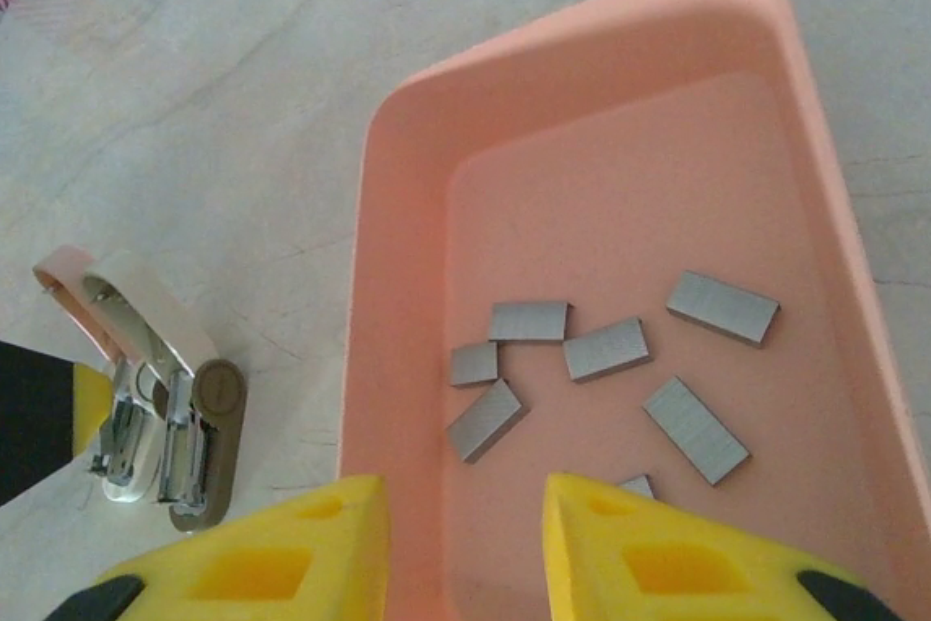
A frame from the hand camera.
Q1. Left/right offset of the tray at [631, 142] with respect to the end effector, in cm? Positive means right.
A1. +6

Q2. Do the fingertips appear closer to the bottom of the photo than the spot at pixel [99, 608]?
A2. no

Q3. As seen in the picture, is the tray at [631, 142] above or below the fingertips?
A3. above

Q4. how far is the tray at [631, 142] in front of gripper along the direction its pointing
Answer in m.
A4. 0.14

